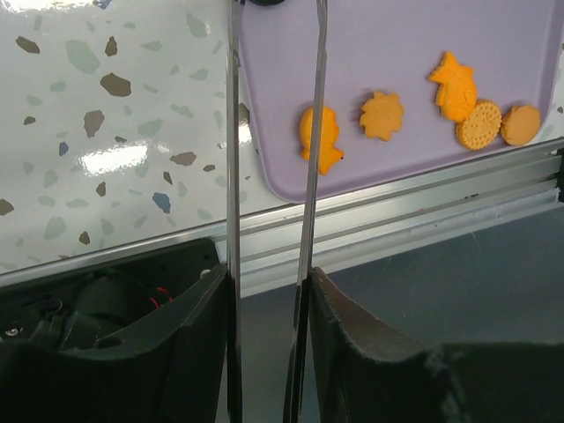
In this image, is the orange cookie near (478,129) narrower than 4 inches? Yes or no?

Yes.

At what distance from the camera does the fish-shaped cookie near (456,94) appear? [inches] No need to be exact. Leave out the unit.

12

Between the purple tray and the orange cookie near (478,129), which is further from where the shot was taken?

orange cookie

